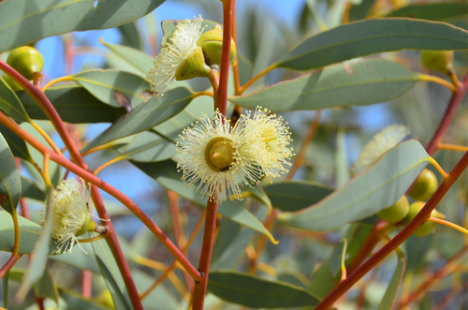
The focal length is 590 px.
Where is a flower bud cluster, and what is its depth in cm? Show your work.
Pixel: (233, 153)
Opposite edges: (178, 167), (290, 138)
Apparent size = sqrt((290 - 178)^2 + (167 - 138)^2) = 116 px
Physical size ≈ 3.1 cm
Depth = focal length * physical size / apparent size = 590 * 3.1 / 116 = 15.8 cm
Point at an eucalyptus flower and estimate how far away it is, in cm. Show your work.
Pixel: (179, 57)
Opposite edges: (154, 95), (202, 19)
Apparent size = sqrt((202 - 154)^2 + (95 - 19)^2) = 90 px
Physical size ≈ 2.4 cm
Depth = focal length * physical size / apparent size = 590 * 2.4 / 90 = 15.7 cm
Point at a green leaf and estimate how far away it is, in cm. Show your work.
Pixel: (336, 87)
Opposite edges: (231, 100), (420, 76)
Apparent size = sqrt((420 - 231)^2 + (100 - 76)^2) = 191 px
Physical size ≈ 5.9 cm
Depth = focal length * physical size / apparent size = 590 * 5.9 / 191 = 18.2 cm
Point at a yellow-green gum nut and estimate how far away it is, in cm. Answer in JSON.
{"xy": [214, 46], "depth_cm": 15.4}
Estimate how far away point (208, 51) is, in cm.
15.5
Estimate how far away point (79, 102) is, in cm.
17.8
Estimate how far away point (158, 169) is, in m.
0.180
